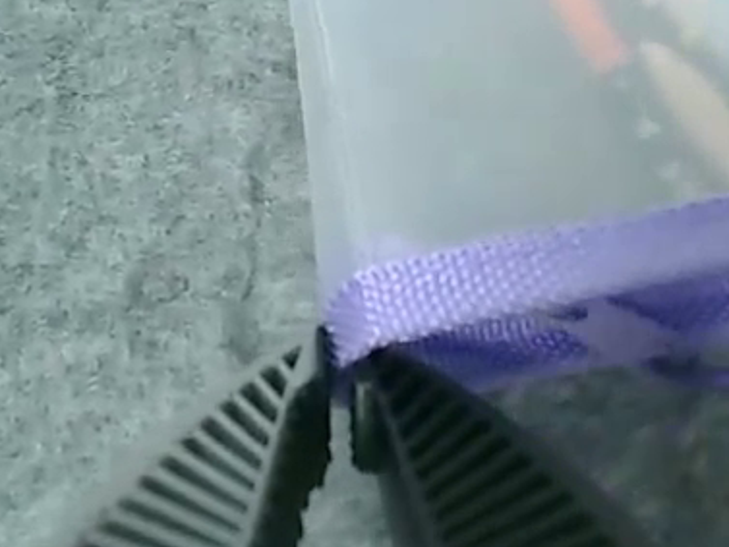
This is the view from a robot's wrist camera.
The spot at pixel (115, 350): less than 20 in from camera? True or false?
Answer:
true
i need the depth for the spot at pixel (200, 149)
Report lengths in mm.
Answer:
191 mm
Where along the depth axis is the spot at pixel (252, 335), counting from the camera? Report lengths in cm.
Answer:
17.7 cm
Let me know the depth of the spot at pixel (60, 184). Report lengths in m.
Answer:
0.191 m
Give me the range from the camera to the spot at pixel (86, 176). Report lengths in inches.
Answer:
7.5 in
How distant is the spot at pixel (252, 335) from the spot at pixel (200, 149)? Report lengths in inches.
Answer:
1.7 in
